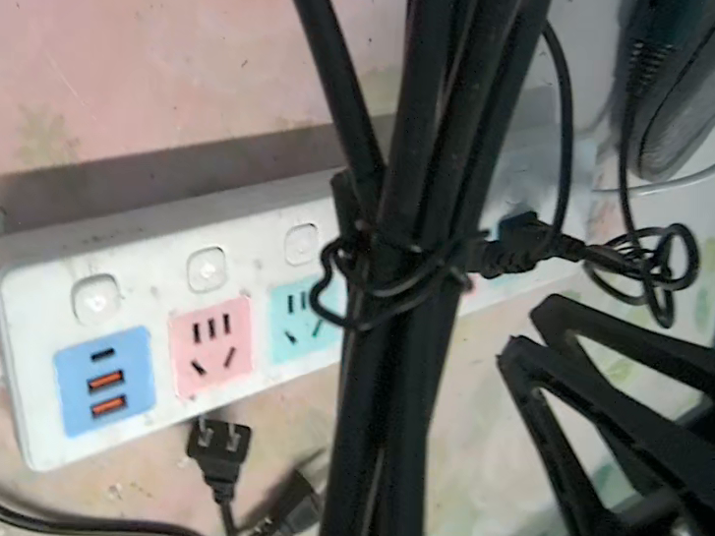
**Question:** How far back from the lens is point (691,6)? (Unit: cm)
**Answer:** It's about 35.0 cm away.

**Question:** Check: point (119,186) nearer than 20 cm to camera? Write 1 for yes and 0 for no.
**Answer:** 0

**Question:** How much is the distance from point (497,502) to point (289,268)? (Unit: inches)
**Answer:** Somewhere around 11.1 in.

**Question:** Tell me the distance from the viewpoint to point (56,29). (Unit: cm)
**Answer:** Estimated at 21.4 cm.

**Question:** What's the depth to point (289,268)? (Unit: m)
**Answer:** I'd say 0.270 m.

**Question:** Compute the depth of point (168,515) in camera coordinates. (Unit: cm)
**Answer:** It's roughly 31.8 cm from the lens.

